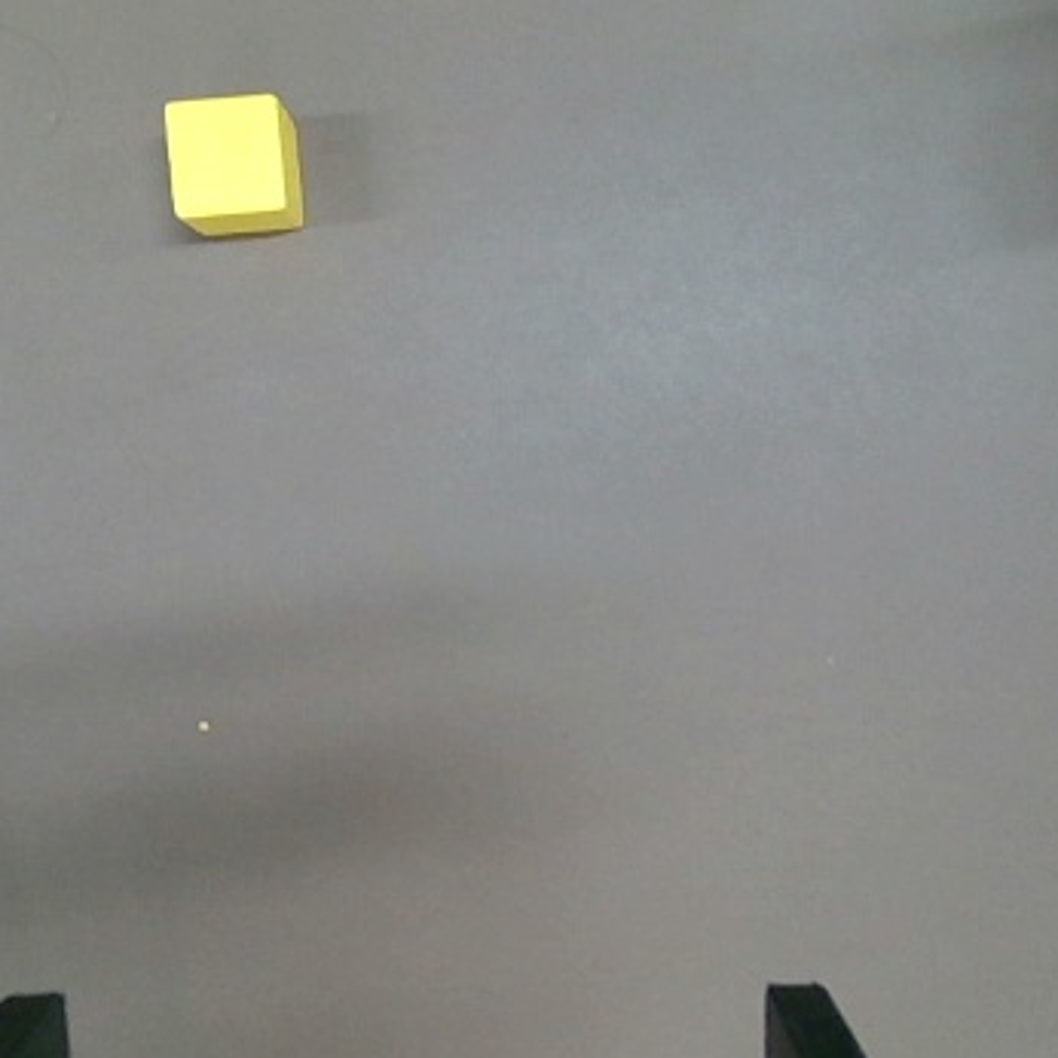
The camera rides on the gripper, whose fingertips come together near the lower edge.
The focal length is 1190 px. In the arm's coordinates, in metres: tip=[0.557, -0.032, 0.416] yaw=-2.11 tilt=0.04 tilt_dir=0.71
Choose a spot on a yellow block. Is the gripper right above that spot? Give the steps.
Yellow block: pixel (233, 145)
Where the gripper would land: (498, 611)
Offset right in the picture ≈ -0.110 m
Offset up in the picture ≈ 0.211 m
Picture right, in the arm's axes = (cos(yaw), sin(yaw)) = (cos(-2.11), sin(-2.11)) = (-0.513, -0.858)
Picture up, in the arm's axes = (-sin(yaw), cos(yaw)) = (0.858, -0.513)
Move = offset right · picture right + offset up · picture up = -0.110 · (-0.513, -0.858) + 0.211 · (0.858, -0.513) = (0.237, -0.014) m
Target = tip + move = (0.557, -0.032) + (0.237, -0.014) = (0.794, -0.046) m
Length of the move = √(0.237² + (-0.014)²) = 0.237 m
Lined up (within 0.02 m)? 0.237 ≥ 0.02, so no
